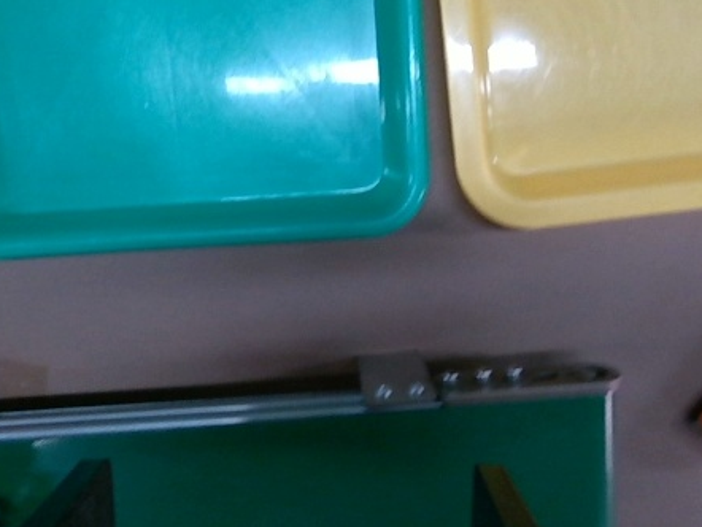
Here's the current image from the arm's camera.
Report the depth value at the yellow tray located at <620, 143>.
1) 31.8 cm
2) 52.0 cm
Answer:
1
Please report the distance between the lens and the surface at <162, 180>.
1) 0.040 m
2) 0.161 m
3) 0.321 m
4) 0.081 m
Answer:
3
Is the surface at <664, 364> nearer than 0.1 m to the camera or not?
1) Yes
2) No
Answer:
2
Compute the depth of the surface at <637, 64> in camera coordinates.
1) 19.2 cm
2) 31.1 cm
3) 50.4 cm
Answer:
2
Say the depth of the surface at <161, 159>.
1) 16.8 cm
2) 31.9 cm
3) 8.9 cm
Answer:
2
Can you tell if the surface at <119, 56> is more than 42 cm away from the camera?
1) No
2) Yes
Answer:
1
